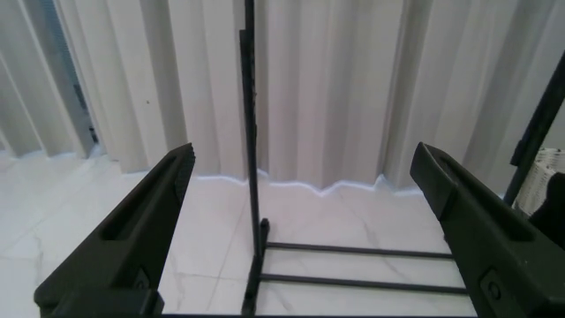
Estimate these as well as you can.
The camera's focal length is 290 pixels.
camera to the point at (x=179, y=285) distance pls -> Depth: 0.90 m.
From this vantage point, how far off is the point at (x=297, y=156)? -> 1.37 m.
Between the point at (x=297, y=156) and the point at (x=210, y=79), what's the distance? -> Around 0.52 m, point to point.
